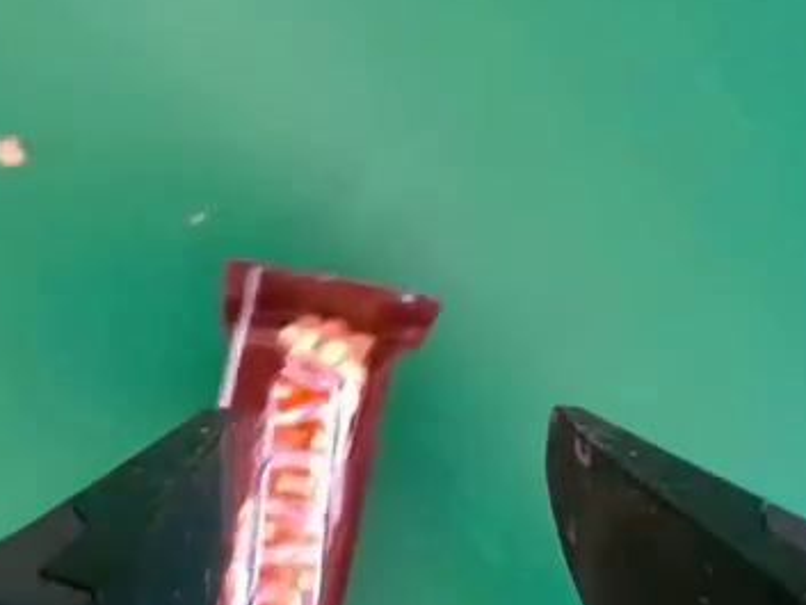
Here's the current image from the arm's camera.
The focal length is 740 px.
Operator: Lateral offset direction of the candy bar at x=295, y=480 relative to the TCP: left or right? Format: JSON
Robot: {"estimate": "left"}
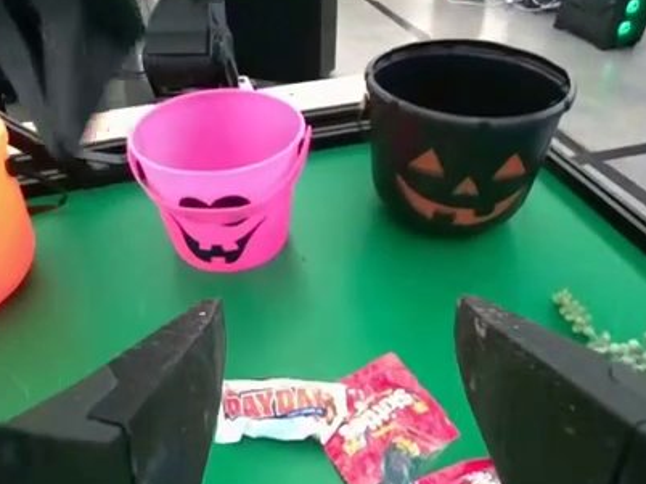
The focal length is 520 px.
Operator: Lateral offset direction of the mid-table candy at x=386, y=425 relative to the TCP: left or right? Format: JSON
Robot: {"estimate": "right"}
